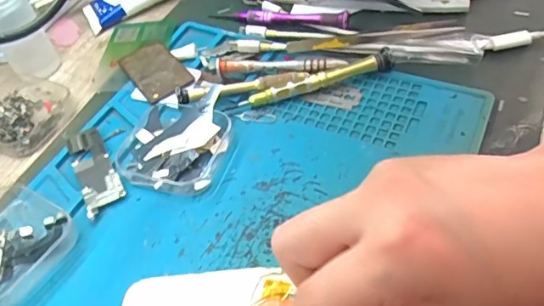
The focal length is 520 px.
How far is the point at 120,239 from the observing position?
30.1 centimetres

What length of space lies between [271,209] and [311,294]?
0.11m

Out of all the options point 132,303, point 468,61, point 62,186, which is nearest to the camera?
point 132,303

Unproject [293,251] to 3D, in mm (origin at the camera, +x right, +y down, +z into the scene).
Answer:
(9, 40, 209)

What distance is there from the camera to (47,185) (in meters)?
0.33

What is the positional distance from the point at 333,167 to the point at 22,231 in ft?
0.61

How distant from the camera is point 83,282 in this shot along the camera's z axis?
285 millimetres

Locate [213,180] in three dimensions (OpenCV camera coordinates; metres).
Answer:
(-0.036, 0.017, 0.319)

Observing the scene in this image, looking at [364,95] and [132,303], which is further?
[364,95]

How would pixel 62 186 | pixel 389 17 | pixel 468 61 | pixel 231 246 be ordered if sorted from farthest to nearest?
pixel 389 17
pixel 468 61
pixel 62 186
pixel 231 246

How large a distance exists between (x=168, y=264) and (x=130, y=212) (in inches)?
1.80

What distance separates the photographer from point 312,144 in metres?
0.33

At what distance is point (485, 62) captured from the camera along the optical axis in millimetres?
361

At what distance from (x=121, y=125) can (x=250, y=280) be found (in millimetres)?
156

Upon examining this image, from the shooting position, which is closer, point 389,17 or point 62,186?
point 62,186

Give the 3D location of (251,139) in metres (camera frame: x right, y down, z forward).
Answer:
(-0.013, -0.009, 0.336)

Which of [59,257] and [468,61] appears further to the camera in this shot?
[468,61]

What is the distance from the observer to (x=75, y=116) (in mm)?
376

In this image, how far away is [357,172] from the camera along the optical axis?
31.3 cm

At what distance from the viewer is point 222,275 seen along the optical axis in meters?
0.27

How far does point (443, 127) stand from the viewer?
0.33 meters

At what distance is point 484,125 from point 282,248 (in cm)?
18.2

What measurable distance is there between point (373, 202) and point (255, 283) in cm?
9.9
